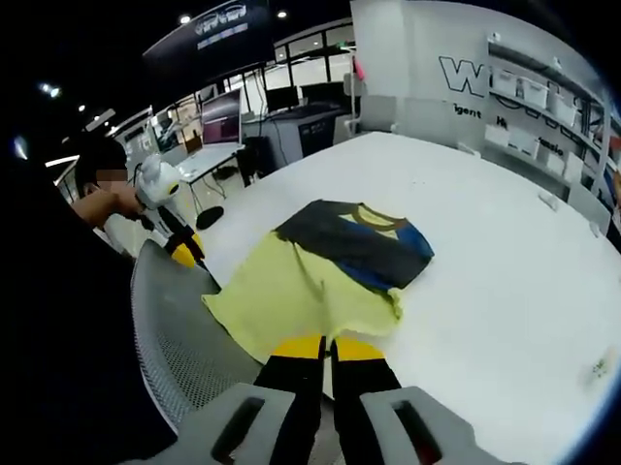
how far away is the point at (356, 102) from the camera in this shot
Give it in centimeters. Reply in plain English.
The z-distance from the camera to the point at (356, 102) is 228.5 centimeters.
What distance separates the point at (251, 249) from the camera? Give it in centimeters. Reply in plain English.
The distance from the camera to the point at (251, 249) comes out to 43.9 centimeters.
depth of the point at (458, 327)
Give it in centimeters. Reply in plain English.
The point at (458, 327) appears at a camera distance of 24.9 centimeters.
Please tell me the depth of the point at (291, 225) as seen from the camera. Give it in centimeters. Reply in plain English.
The point at (291, 225) lies at roughly 45.6 centimeters from the camera.
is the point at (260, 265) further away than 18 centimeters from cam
Yes.
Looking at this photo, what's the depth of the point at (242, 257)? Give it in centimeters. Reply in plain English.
Looking through the camera, the point at (242, 257) is about 42.3 centimeters away.
